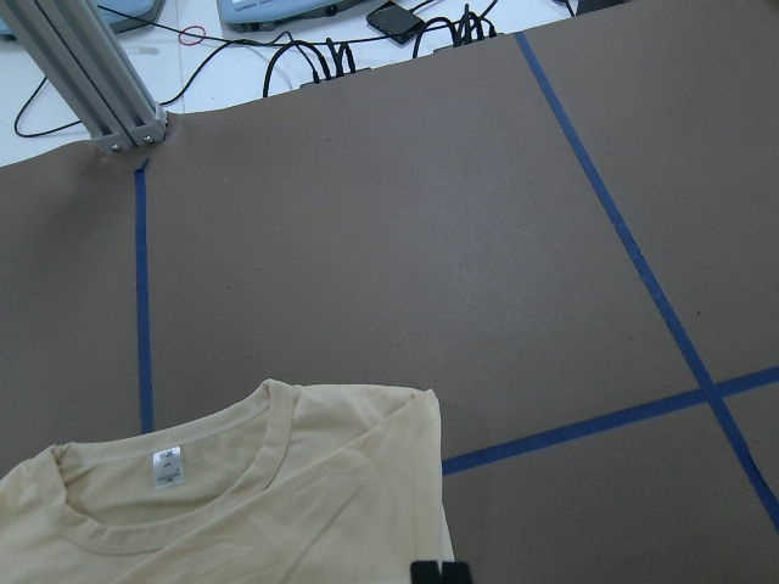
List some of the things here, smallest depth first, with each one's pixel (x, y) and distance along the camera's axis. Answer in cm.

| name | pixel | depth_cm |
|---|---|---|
| beige t-shirt | [319, 484] | 38.1 |
| black power adapter | [391, 20] | 75.7 |

